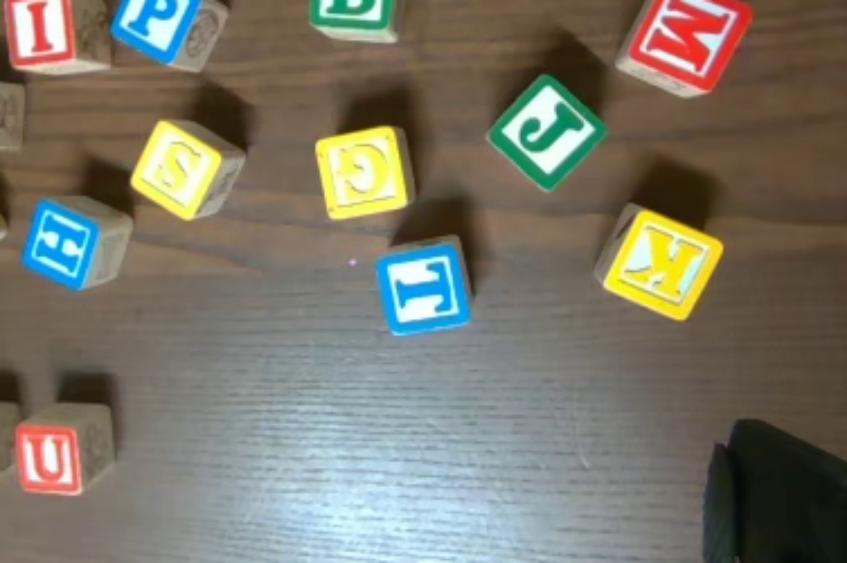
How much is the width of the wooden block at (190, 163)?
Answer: approx. 37 millimeters
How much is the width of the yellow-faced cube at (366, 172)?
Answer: approx. 32 millimeters
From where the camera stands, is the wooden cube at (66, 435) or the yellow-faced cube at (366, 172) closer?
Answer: the yellow-faced cube
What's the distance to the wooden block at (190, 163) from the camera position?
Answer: approx. 284 millimeters
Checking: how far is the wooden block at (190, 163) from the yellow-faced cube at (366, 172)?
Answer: approx. 69 millimeters
